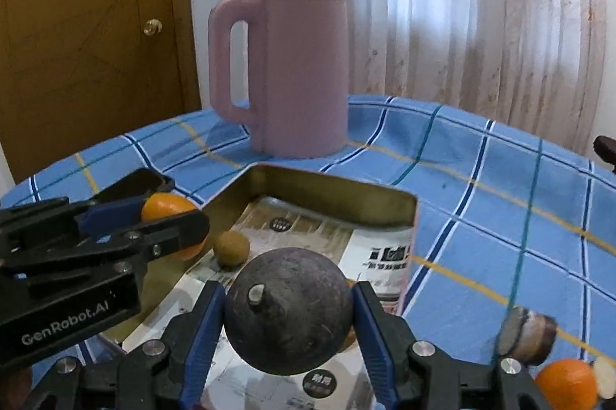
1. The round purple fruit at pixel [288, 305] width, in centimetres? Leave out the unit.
4.5
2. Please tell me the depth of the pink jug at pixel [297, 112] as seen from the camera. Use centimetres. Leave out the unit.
36.0
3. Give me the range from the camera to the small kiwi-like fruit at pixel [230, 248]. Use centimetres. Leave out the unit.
22.1
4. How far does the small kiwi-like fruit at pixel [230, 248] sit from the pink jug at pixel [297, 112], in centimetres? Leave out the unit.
20.8
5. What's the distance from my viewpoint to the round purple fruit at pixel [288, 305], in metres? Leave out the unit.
0.094
